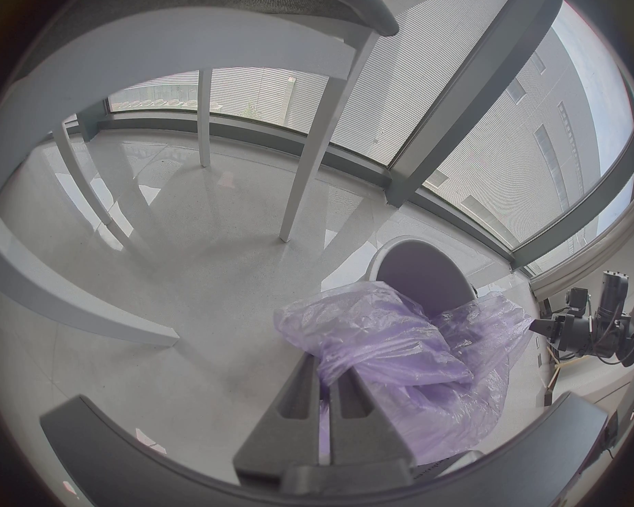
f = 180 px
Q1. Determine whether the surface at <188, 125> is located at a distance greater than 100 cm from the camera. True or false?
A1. False.

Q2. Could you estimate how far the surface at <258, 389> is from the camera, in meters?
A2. I'd estimate 0.260 m.

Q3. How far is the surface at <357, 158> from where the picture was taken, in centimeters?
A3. The depth is 63.1 cm.

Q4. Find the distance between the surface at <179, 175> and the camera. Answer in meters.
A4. The surface at <179, 175> sits about 0.411 m away.

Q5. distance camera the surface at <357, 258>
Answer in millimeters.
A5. 476 mm.

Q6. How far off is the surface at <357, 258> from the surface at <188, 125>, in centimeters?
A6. About 77.8 cm.

